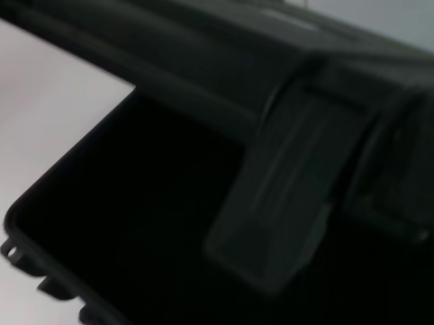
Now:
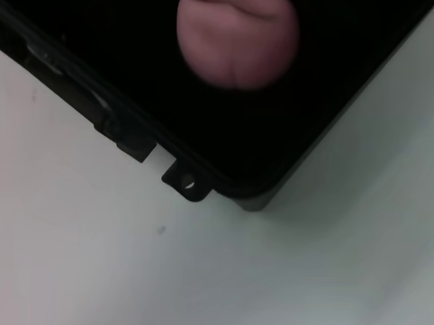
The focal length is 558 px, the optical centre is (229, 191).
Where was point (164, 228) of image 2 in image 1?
out of view
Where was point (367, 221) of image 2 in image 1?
out of view
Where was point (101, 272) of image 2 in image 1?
out of view
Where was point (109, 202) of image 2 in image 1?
out of view
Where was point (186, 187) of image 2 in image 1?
out of view
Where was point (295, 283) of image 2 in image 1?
out of view
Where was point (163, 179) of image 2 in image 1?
out of view
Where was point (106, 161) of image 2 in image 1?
out of view
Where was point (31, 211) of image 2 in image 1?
out of view
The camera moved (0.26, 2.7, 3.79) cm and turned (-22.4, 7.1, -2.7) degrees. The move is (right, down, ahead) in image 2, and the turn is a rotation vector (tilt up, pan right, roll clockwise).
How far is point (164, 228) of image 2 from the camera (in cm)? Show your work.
Same point in image 1: out of view, so can't triangulate
Depth by eye ≈ 32.9 cm
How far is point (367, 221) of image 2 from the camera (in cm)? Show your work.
Same point in image 1: out of view, so can't triangulate
Depth by eye ≈ 32.1 cm
